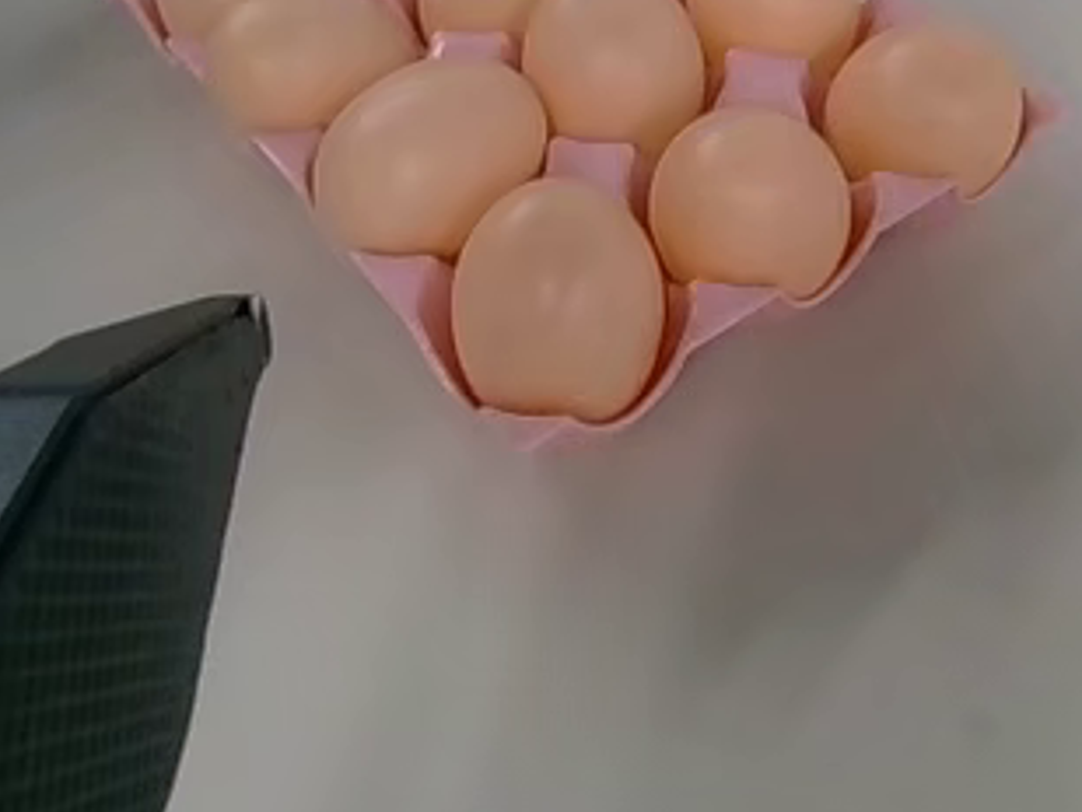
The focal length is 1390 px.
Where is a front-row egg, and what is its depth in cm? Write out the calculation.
Position in the image: (747, 190)
Edges: (654, 186), (848, 211)
Span in pixels = sqrt((848 - 654)^2 + (211 - 186)^2) = 196 px
Physical span: about 3.8 cm
Distance from the camera = focal length * physical span / span in pixels = 1390 * 3.8 / 196 = 26.9 cm
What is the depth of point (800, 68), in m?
0.31
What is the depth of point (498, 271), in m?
0.25
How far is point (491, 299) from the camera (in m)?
0.25
